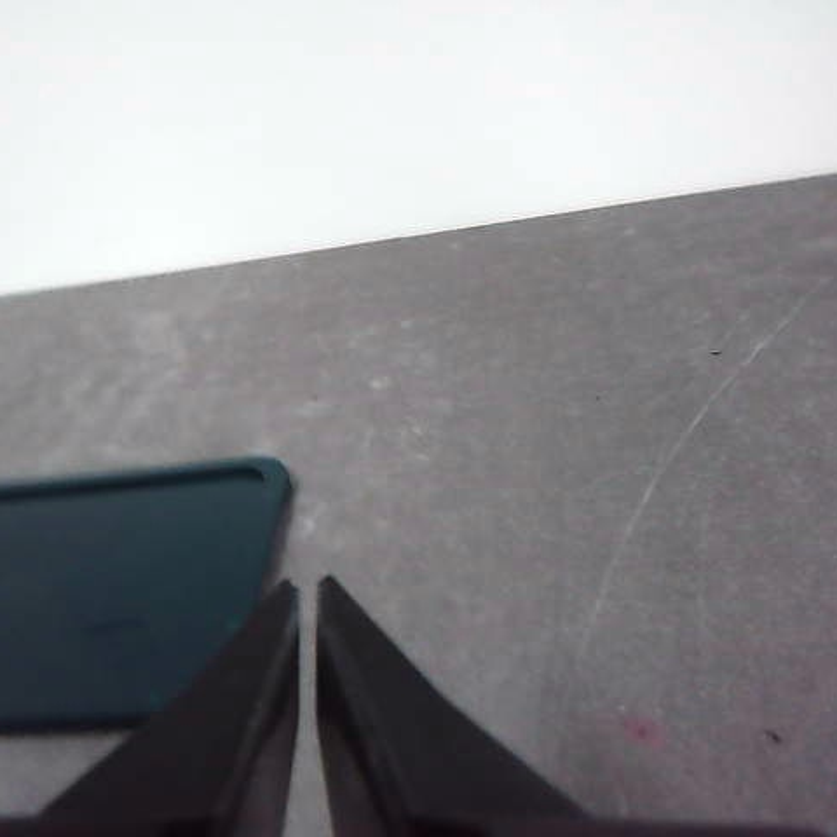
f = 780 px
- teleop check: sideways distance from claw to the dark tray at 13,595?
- Roughly 13.2cm left for the dark tray at 13,595.
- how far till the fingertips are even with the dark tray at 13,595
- Looks like 19.9cm.
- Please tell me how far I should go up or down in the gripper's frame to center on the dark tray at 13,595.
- Shift 13.3cm down.
